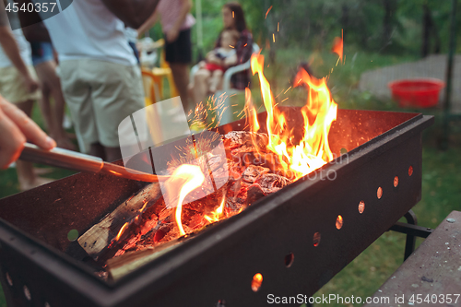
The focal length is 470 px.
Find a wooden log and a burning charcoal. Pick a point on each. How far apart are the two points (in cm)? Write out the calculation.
Wooden log: at (118, 220), depth ≈ 77.4 cm
Burning charcoal: at (244, 139), depth ≈ 91.0 cm
Offset across the image ≈ 25.5 cm
Depth offset = 91.0 - 77.4 = 13.6 cm
Distance = sqrt(offset across the image^2 + depth offset^2) = sqrt(25.5^2 + 13.6^2) = 28.9 cm
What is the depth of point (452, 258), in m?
0.737
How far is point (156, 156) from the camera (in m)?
0.842
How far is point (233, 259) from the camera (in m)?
0.599
